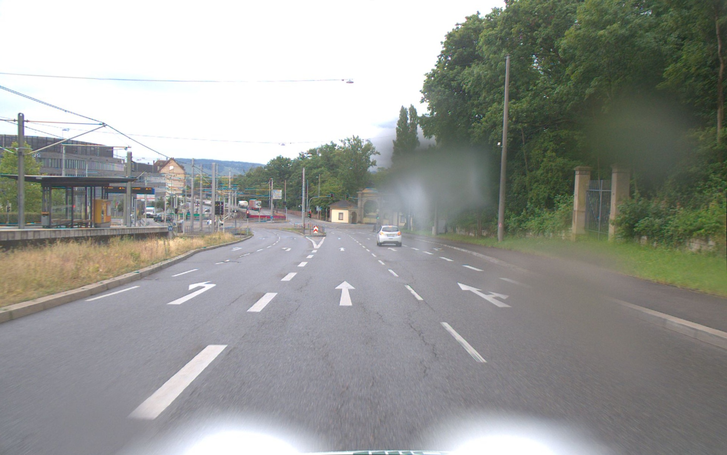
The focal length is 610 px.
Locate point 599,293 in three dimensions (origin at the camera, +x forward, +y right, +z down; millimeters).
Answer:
(13771, 5188, 1486)

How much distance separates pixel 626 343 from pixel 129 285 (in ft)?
39.9

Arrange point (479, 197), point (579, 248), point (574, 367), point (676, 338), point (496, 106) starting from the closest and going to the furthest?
point (574, 367)
point (676, 338)
point (579, 248)
point (496, 106)
point (479, 197)

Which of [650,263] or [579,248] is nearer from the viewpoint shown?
[650,263]

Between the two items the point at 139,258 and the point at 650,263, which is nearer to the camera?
the point at 650,263

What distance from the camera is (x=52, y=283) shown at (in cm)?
1314

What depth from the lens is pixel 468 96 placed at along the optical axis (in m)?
57.0

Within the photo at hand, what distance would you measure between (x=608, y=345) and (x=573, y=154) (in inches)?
1511

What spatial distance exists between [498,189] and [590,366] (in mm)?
42476

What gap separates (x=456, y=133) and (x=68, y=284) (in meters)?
53.7

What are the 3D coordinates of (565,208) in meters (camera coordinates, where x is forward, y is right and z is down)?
(33.36, 10.67, -0.81)

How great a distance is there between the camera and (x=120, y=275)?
16281 millimetres

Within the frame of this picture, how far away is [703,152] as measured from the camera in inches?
942

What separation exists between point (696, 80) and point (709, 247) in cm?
1305

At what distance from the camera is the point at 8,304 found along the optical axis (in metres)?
10.7

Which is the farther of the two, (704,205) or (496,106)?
(496,106)

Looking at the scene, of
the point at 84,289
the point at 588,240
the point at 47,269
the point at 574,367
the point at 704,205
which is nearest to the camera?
the point at 574,367

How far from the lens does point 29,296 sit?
11764mm

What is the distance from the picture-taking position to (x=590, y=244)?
96.5ft

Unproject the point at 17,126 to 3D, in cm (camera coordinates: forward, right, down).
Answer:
(3192, -1839, -485)

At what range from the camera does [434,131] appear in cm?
5792

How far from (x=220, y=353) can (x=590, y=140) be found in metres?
41.0

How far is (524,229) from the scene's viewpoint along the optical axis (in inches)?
1606
